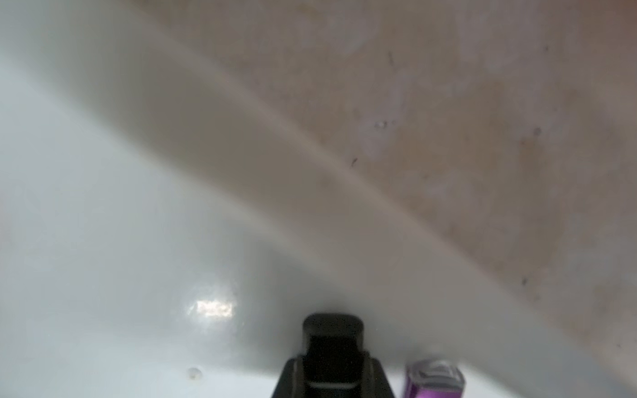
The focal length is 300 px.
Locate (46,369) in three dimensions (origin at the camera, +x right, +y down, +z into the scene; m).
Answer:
(-0.079, 0.047, 0.089)

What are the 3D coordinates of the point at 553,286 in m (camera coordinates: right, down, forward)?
(0.075, 0.026, 0.096)

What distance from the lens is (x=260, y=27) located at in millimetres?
75

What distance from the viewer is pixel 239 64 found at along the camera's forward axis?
0.076 metres

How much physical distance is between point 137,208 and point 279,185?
37 millimetres

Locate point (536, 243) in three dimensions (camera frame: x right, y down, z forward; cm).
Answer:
(6.7, 1.3, 9.2)

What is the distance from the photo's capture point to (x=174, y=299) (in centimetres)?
8.7

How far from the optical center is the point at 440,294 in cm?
9.3

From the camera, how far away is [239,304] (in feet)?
0.294

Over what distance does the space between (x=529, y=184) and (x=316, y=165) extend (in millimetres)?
62

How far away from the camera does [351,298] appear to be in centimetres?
9.1

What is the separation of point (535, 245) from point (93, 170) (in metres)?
0.125

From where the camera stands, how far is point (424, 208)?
3.44 inches

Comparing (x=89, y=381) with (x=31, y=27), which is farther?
(x=89, y=381)

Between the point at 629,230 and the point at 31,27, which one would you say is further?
the point at 629,230

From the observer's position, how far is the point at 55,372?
8.9cm

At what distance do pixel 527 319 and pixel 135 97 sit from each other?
0.425ft

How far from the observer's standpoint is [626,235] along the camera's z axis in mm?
93

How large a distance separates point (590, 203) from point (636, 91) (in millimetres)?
30

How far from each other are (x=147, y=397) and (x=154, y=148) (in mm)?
73

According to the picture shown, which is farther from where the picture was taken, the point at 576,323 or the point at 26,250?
the point at 576,323
